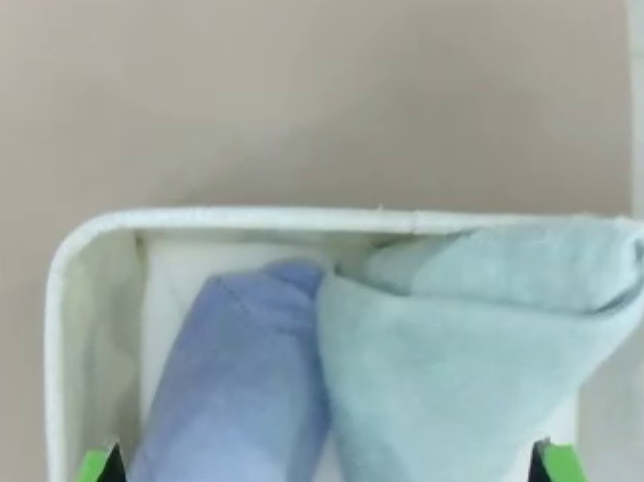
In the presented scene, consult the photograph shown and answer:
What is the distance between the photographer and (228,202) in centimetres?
40.0

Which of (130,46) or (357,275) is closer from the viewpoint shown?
(357,275)

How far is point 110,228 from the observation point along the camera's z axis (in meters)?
0.26

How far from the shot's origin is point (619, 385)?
0.37 m

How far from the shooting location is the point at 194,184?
0.40 metres

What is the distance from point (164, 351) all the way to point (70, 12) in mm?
206

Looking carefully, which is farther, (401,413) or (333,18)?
(333,18)

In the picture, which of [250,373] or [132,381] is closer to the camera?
[250,373]

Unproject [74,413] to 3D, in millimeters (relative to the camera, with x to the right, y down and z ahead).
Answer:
(-99, 69, 273)

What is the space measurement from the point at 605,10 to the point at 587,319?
0.27m

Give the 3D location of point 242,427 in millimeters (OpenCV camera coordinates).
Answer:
(-35, 81, 306)

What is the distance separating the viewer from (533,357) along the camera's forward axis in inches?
9.94

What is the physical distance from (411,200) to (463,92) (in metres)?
0.07

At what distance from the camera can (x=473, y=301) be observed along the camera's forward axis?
25.9cm

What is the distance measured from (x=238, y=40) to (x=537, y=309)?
24.3cm

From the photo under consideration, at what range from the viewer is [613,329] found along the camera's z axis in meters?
0.23

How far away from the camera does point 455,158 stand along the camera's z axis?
409 mm
